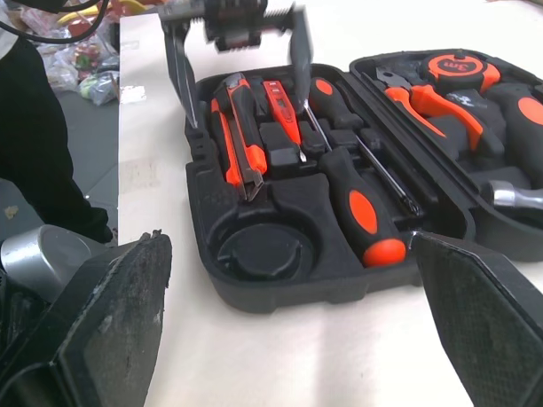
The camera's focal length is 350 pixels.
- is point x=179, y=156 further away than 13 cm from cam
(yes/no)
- yes
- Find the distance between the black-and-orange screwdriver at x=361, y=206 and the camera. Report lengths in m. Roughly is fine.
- Estimated at 0.20 m.
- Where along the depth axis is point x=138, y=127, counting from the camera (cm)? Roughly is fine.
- Roughly 33 cm from the viewpoint.
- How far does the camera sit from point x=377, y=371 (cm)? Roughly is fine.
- The camera is 15 cm from point x=377, y=371.
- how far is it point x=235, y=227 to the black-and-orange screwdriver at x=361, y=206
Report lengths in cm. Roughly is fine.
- Close to 7 cm.
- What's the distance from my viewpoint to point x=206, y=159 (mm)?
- I'd say 233 mm.
